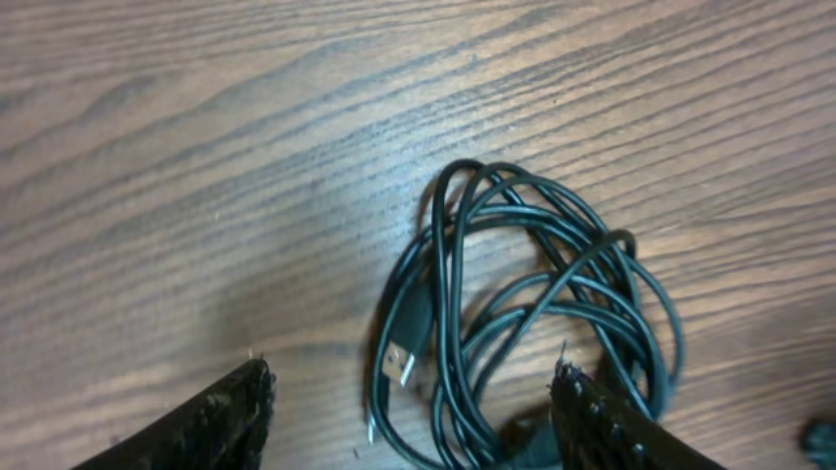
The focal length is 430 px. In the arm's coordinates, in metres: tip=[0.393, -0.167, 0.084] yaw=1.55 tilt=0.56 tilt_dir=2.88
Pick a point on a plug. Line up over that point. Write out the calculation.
Plug: at (400, 355)
Spot straight below the gripper: (388, 335)
Error right in the picture: about 0.005 m
Error up in the picture: about -0.009 m
Picture right, in the arm's axes = (cos(yaw), sin(yaw)) = (cos(1.55), sin(1.55)) = (0.021, 1.000)
Picture up, in the arm's axes = (-sin(yaw), cos(yaw)) = (-1.000, 0.021)
Move = error right * picture right + error up * picture up = 0.005 * (0.021, 1.000) + (-0.009) * (-1.000, 0.021) = (0.009, 0.005) m
Target = tip + move = (0.393, -0.167) + (0.009, 0.005) = (0.402, -0.162) m
Length of the move = sqrt(0.009^2 + 0.005^2) = 0.010 m
Lined up to begin with (within 0.02 m)? 0.010 < 0.02, so yes
